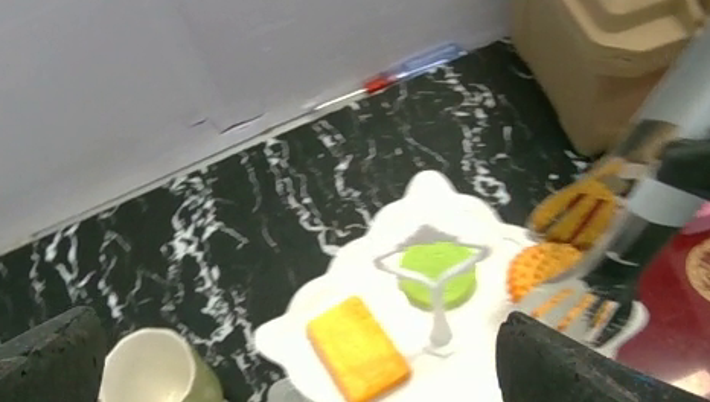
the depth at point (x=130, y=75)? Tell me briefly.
Estimated at 677 mm.
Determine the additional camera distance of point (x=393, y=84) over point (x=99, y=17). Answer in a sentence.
Point (x=393, y=84) is farther by 168 mm.
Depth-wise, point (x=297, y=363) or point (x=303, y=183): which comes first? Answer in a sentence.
The closer one is point (x=297, y=363).
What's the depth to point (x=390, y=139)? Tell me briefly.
Maybe 745 mm.
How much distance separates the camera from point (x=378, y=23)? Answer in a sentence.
The depth is 748 mm.
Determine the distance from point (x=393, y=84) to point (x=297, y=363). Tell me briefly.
Just about 499 mm.
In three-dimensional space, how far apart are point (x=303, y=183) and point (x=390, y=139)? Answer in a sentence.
I get 109 mm.
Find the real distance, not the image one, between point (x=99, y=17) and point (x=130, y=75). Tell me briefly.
Close to 74 mm.
